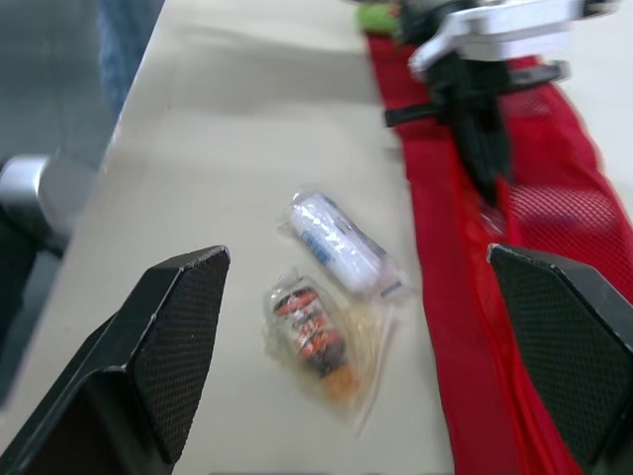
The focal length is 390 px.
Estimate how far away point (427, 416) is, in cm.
20.9
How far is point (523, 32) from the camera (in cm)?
20.4
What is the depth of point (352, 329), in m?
0.223
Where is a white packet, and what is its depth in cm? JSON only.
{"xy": [363, 267], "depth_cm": 23.2}
